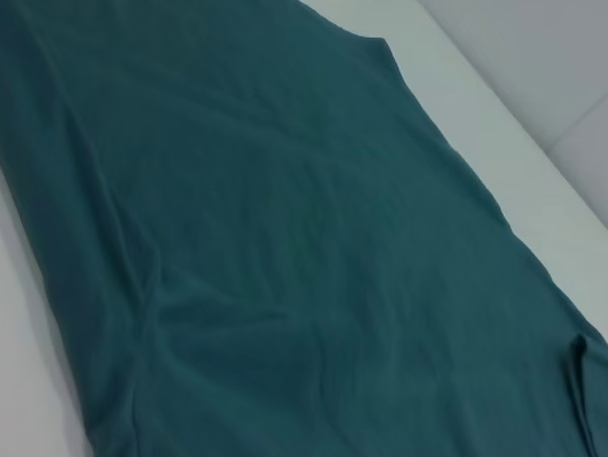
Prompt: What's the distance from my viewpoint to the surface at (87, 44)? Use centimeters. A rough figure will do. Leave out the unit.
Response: 44

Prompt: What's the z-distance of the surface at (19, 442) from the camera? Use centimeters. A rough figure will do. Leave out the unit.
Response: 24

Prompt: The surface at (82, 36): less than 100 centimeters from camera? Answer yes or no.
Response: yes

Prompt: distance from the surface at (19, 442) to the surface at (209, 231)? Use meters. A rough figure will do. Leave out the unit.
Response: 0.16

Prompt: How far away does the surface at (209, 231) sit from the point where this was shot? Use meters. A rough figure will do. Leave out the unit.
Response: 0.39

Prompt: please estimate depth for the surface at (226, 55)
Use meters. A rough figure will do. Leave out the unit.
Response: 0.56

